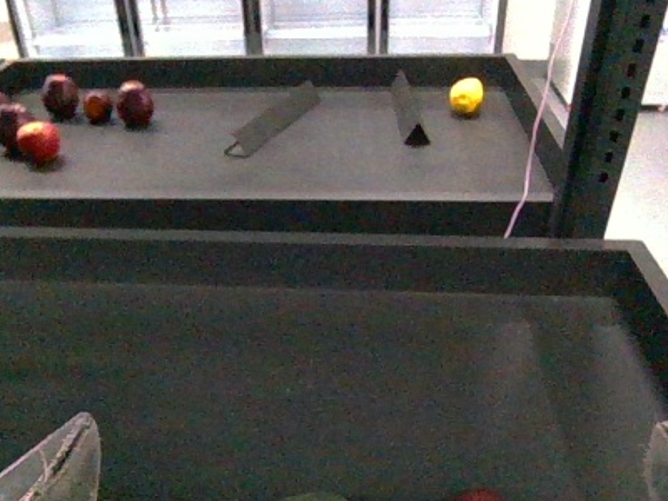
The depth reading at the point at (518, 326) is 2.6 ft.
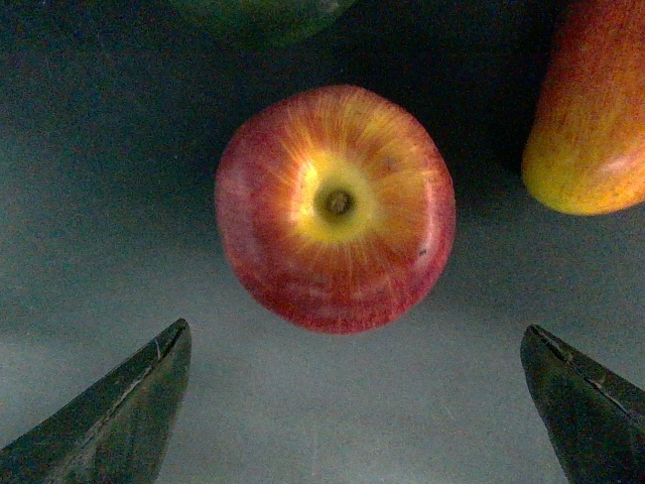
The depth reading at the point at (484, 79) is 0.5 ft.
